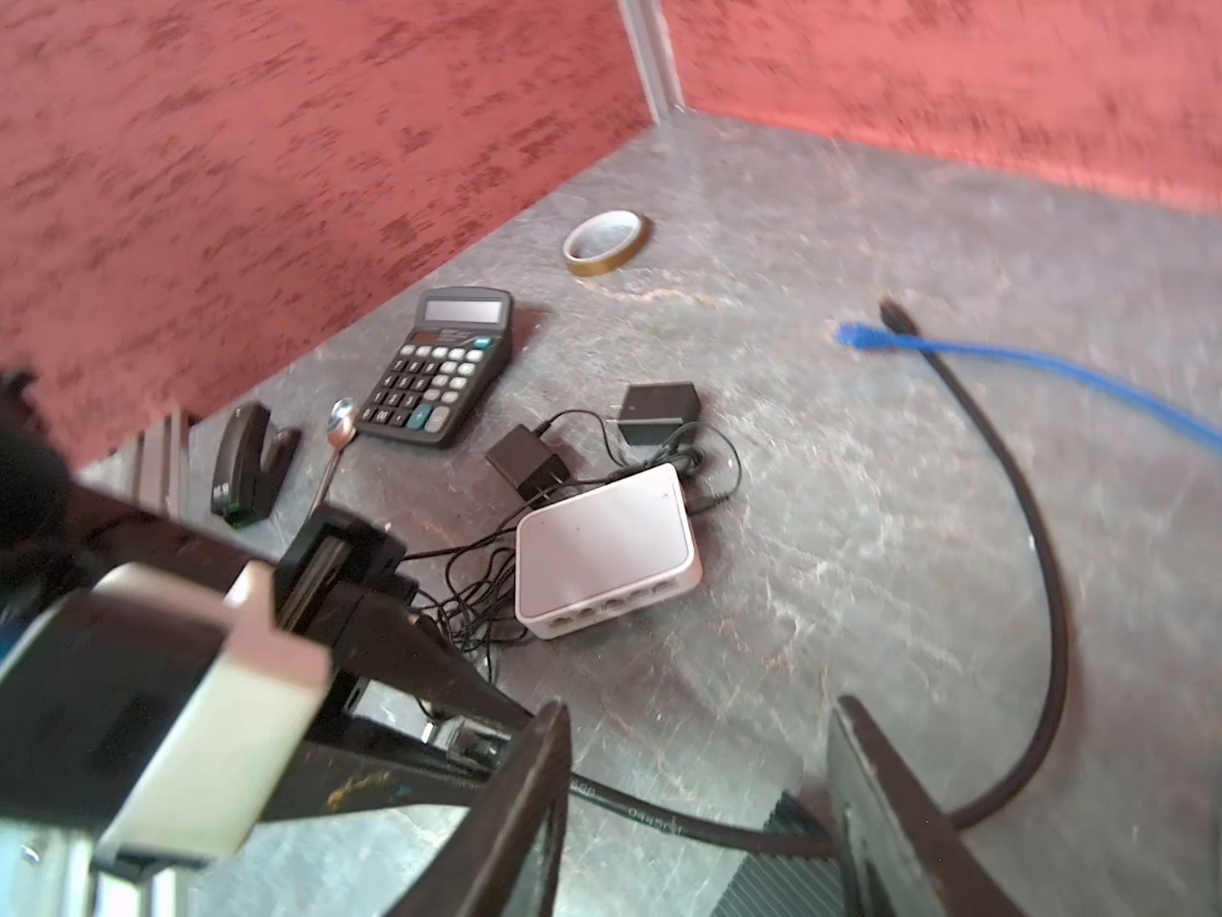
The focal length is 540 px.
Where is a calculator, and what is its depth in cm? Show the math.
Pixel: (449, 359)
Edge pixels: (400, 440), (488, 289)
Apparent size = sqrt((488 - 400)^2 + (440 - 289)^2) = 175 px
Real size ≈ 14.8 cm
Distance from the camera = focal length * real size / apparent size = 540 * 14.8 / 175 = 45.7 cm
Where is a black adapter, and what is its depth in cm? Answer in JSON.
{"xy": [522, 458], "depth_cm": 37.1}
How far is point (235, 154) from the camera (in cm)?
55.3
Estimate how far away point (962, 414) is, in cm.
32.4
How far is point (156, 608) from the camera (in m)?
0.10
